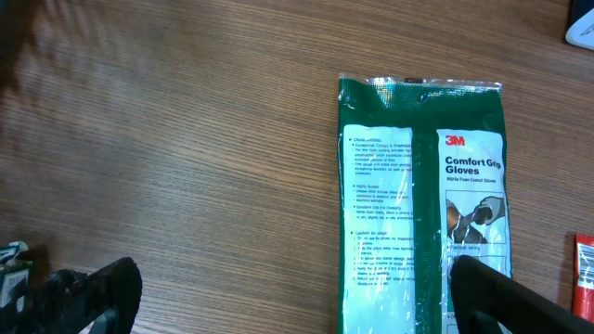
tool-frame planar fingertip move to the red snack packet: right: 218 mm, then down: 111 mm
the package seen at (423, 199) sideways distance from gripper: right: 93 mm
